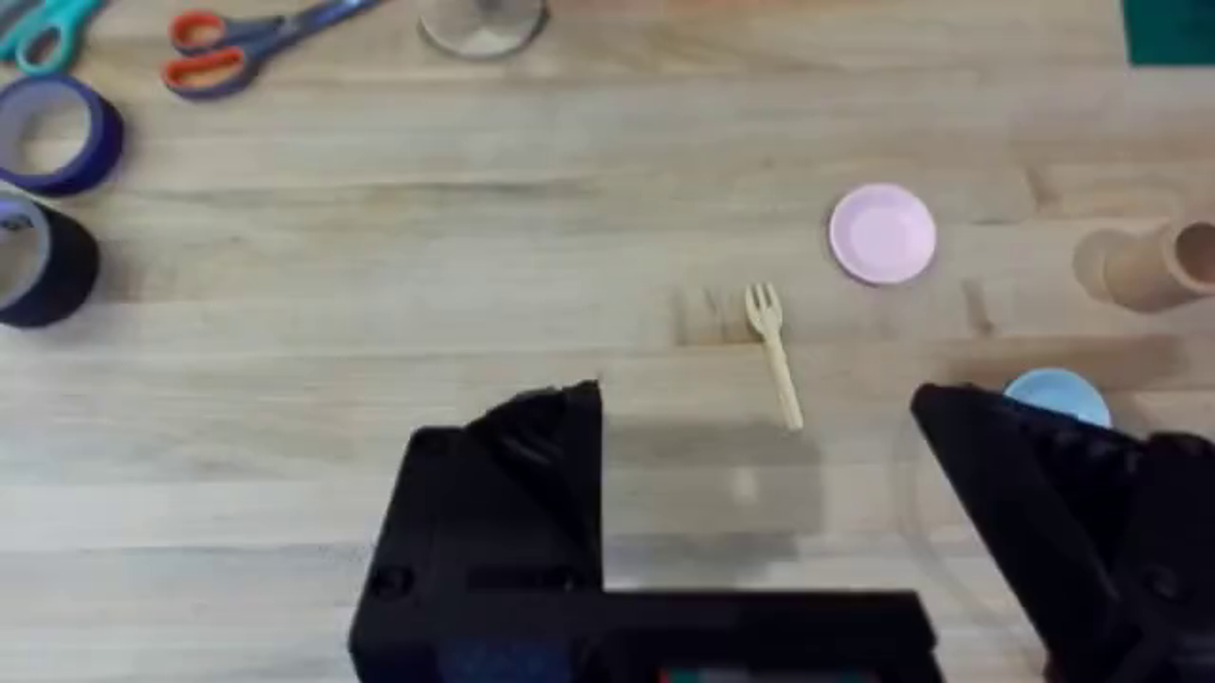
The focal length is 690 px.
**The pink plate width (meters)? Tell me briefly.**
Close to 0.081 meters.

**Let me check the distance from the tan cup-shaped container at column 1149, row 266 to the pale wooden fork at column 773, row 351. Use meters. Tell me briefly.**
Straight line: 0.263 meters.

